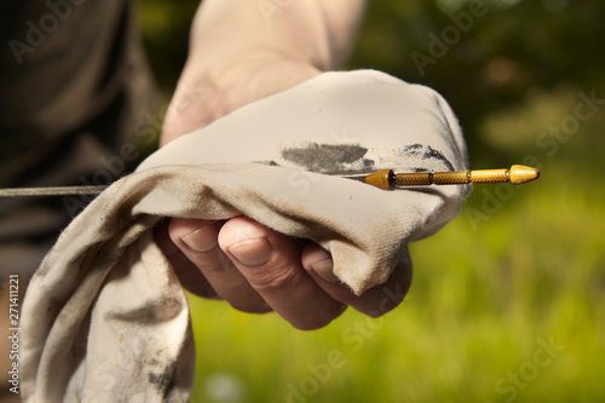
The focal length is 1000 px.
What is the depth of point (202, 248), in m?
0.31
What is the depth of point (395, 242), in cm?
28.2
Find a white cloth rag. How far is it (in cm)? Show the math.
Location: (228, 176)
Edges: (21, 361), (445, 103)
Size in the image = sqrt((445 - 21)**2 + (361 - 103)**2) = 496 px
Real size ~ 15.5 cm
Depth = focal length * real size / size in the image = 1000 * 15.5 / 496 = 31.2 cm
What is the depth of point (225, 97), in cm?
40.5
